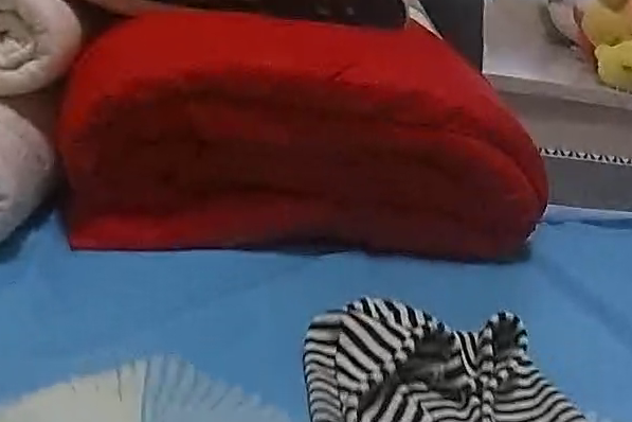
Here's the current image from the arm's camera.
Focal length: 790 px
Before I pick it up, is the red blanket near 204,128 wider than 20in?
no

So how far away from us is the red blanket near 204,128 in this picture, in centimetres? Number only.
82.0

